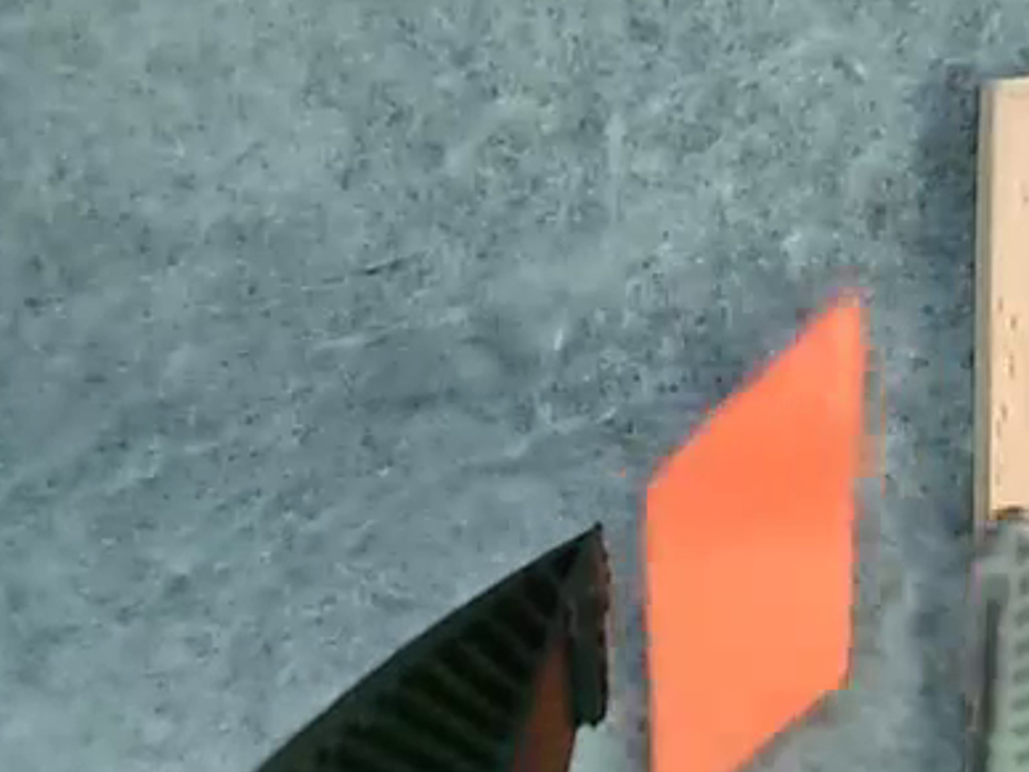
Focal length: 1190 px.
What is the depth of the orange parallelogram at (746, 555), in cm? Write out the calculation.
Real size ≈ 2.7 cm
Edge pixels: (645, 555), (857, 555)
Size in pixels = 857 - 645 = 212 px
Depth = focal length × real size / size in pixels = 1190 × 2.7 / 212 = 15.2 cm
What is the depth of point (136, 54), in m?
0.144
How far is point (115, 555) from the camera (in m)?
0.162
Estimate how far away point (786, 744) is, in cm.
16.4
